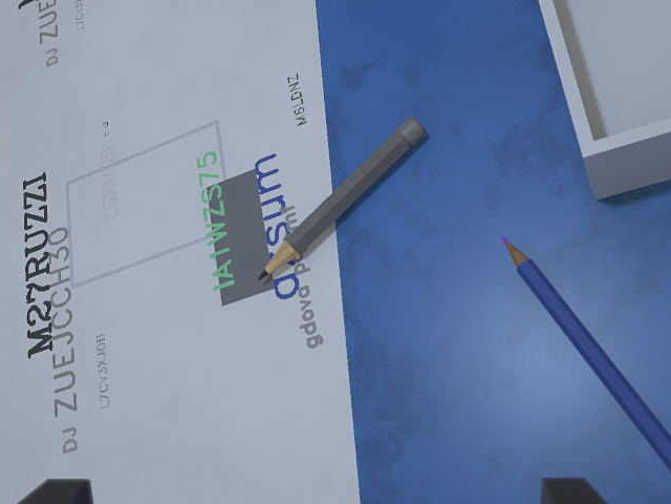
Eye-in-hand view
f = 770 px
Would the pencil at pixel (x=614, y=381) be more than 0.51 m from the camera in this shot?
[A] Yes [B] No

B

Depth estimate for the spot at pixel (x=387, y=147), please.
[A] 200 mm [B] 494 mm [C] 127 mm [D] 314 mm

D

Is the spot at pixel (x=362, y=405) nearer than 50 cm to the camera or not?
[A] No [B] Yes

B

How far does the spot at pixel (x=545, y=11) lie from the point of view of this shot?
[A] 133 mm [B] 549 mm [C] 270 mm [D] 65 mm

C

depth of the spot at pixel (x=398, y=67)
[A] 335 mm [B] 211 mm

A

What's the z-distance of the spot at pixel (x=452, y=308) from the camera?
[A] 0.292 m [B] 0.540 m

A

